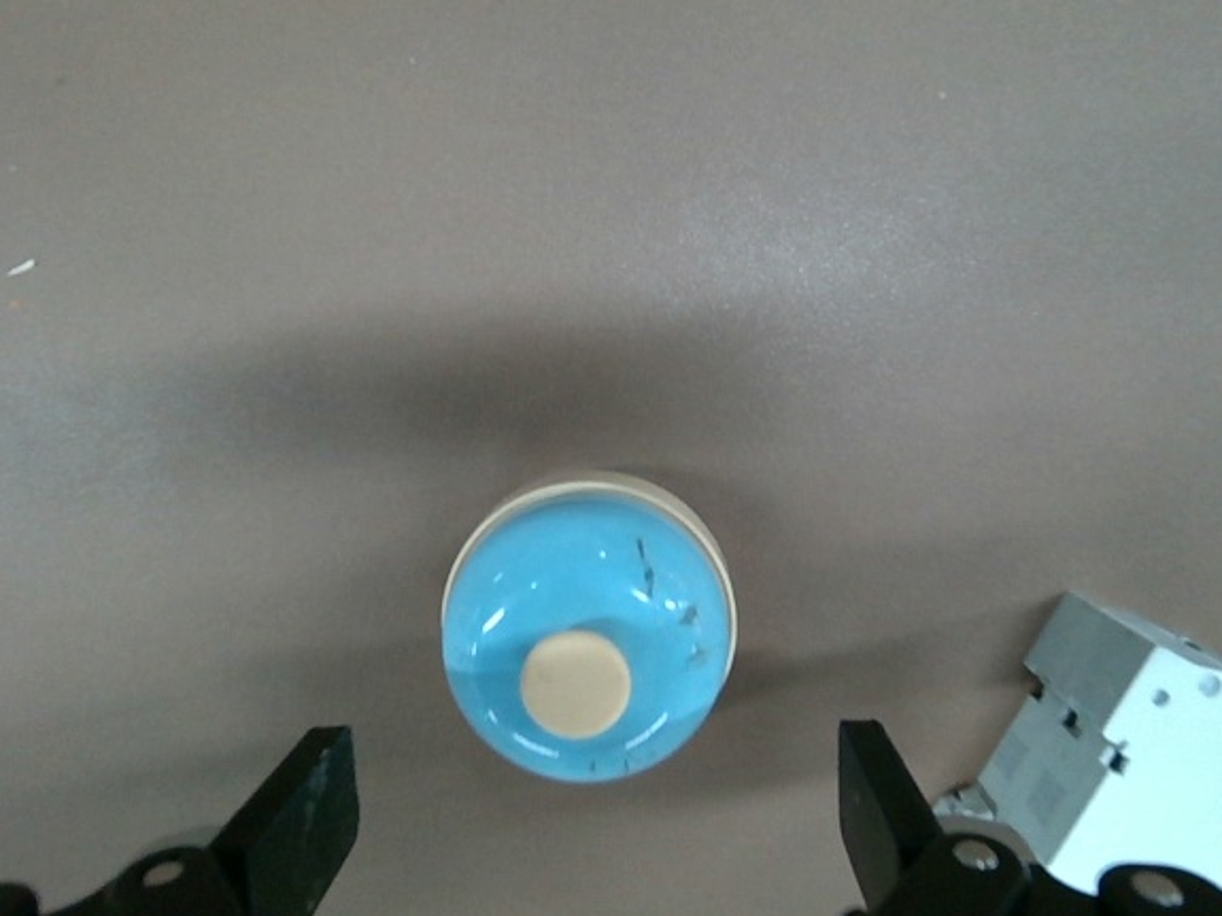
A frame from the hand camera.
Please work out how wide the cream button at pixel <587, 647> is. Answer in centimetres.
Approx. 2.0 centimetres
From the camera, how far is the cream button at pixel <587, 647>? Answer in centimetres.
Approx. 14.7 centimetres
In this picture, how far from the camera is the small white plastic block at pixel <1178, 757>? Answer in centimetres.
Approx. 15.5 centimetres
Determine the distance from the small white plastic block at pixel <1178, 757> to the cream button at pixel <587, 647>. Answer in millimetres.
Approx. 115 millimetres
